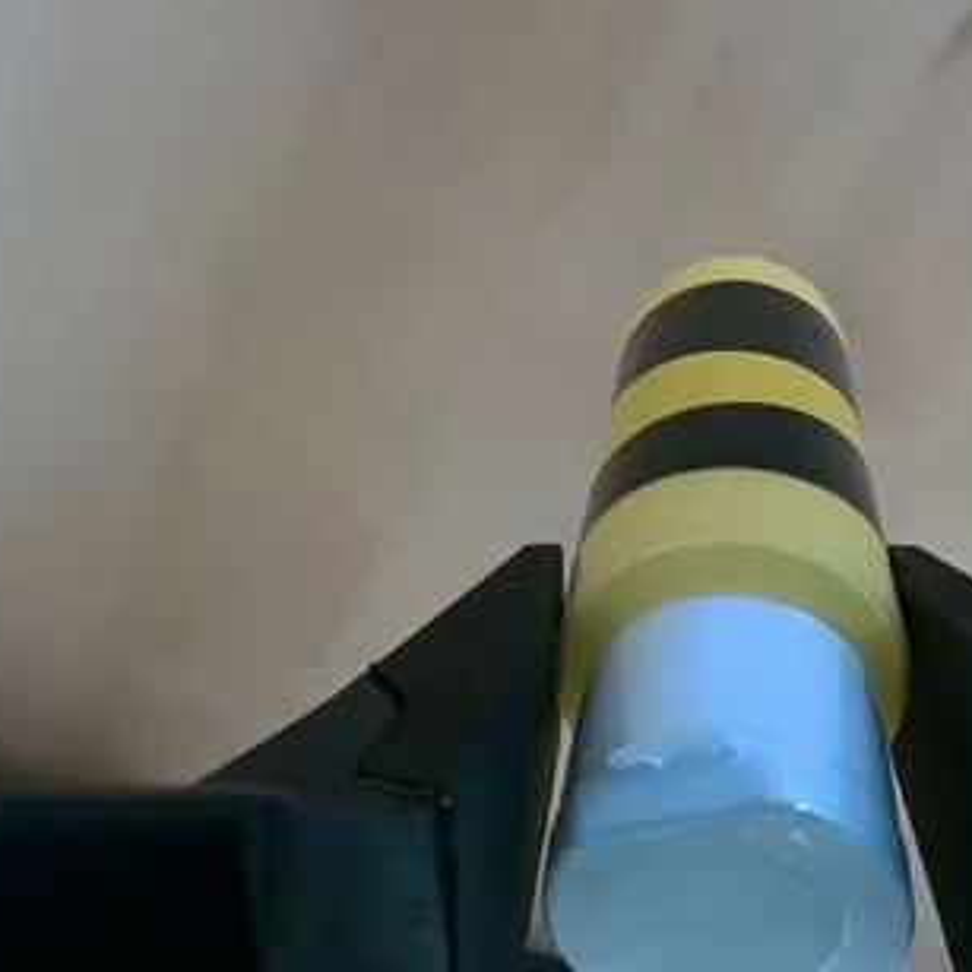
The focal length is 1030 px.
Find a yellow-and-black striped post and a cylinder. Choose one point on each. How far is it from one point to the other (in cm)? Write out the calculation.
Yellow-and-black striped post: pixel (732, 511), depth ~ 8.8 cm
Cylinder: pixel (726, 859), depth ~ 6.8 cm
Difference across the image ~ 2.1 cm
Depth difference = 8.8 - 6.8 = 2.0 cm
Straight-line distance = sqrt(difference across the image**2 + depth difference**2) = sqrt(2.1**2 + 2.0**2) = 2.9 cm
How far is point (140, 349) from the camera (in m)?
0.20
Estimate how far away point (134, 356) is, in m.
0.20
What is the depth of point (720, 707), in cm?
7.2
